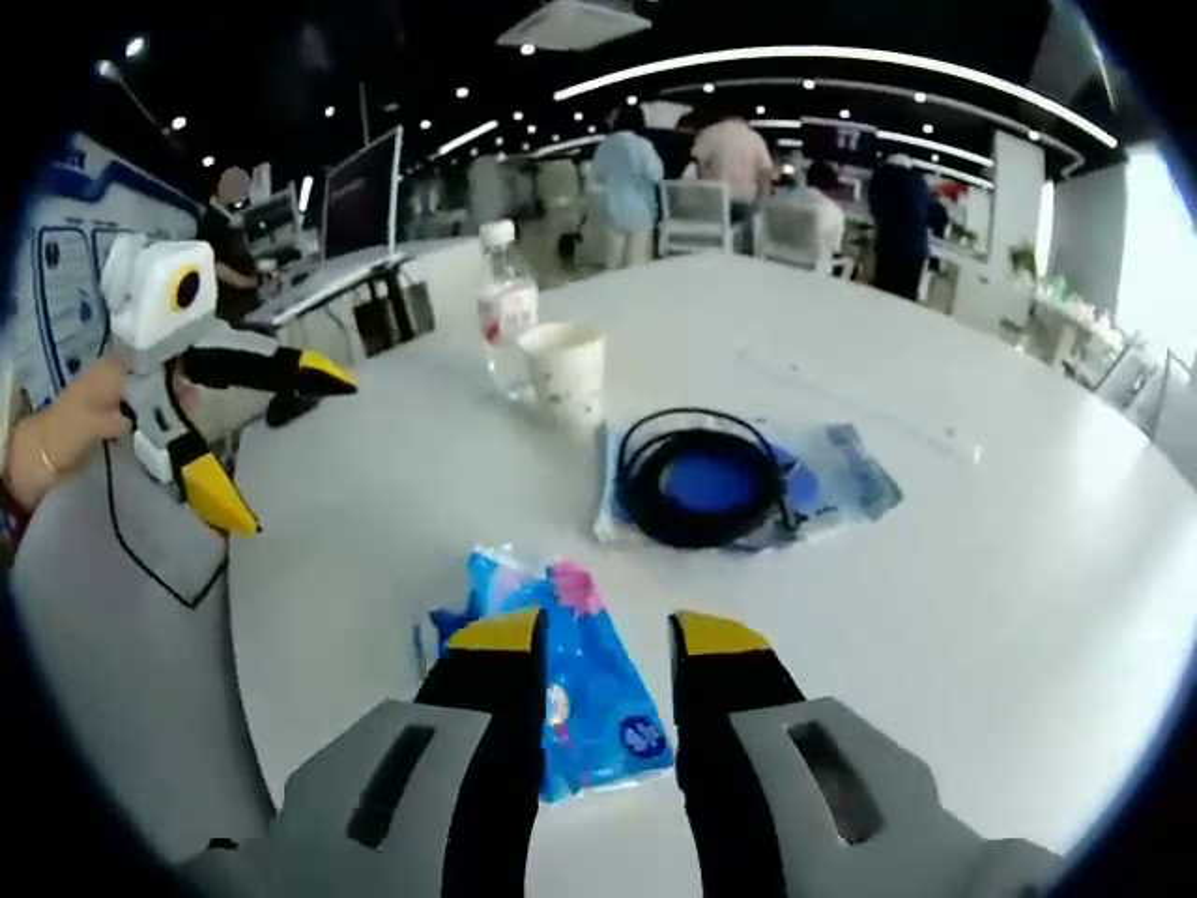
(1) In OpenGL-style texture coordinates with v = 0 at the bottom of the image, which has the smaller v, the blue tissue pack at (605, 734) or the paper cup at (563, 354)?
Solution: the blue tissue pack
(2) If an editor dragged the two together until they overlapped, respecting occlusion by depth, which of the thin white strip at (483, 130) or the paper cup would stay fully visible?
Solution: the paper cup
(3) Which would a lidar pulse from the camera bounce back from sooner: the blue tissue pack or the paper cup?
Solution: the blue tissue pack
(4) Towing the plastic bottle at (509, 300) and the thin white strip away from the lens together, is the thin white strip the trailing one?
Solution: no
(5) With y measured downward from the top of the image, whose center has the lower y number, the blue tissue pack or the thin white strip?
Solution: the thin white strip
